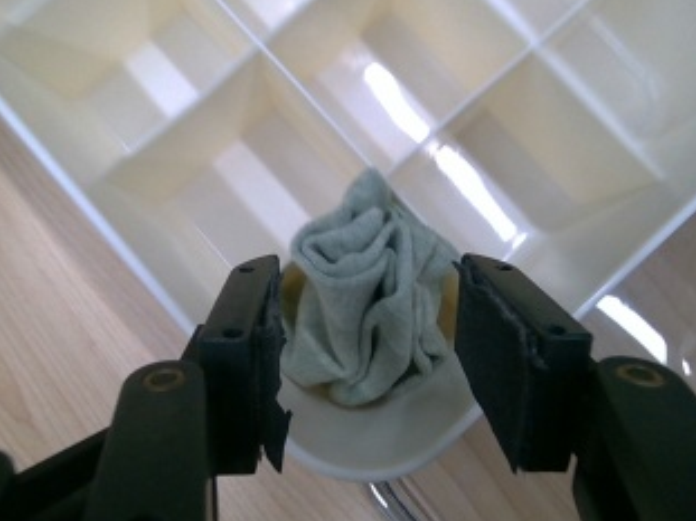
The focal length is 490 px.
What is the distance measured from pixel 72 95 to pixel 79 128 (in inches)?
0.56

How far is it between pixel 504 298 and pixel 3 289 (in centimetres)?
19.5

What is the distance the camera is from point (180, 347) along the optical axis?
7.41 inches

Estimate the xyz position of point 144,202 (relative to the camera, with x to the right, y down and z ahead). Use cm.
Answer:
(-7.5, -2.1, 17.6)

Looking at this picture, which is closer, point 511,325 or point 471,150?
point 511,325

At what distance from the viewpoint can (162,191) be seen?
18.1 cm

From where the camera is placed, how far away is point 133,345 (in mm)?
188

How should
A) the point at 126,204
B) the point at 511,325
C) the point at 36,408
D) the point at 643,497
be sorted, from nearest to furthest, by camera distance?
the point at 643,497 → the point at 511,325 → the point at 126,204 → the point at 36,408

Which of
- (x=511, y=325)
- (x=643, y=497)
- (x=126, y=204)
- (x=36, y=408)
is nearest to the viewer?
(x=643, y=497)

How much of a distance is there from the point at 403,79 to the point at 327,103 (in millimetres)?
32

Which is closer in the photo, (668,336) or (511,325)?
(511,325)

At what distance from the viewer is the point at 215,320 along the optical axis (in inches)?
2.95

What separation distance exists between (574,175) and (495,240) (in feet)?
0.119

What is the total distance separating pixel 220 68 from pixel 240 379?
160 mm

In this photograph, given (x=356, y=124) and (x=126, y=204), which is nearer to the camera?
(x=126, y=204)

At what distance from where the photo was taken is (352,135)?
19.3 centimetres

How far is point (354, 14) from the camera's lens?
0.584 ft

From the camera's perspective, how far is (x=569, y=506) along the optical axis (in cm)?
18.6

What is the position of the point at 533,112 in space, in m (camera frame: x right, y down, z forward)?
(0.065, -0.052, 0.172)

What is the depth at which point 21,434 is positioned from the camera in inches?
7.23

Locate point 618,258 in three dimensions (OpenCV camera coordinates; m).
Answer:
(0.068, -0.001, 0.125)

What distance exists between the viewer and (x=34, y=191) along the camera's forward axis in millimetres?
191

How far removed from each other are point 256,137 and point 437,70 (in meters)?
0.077
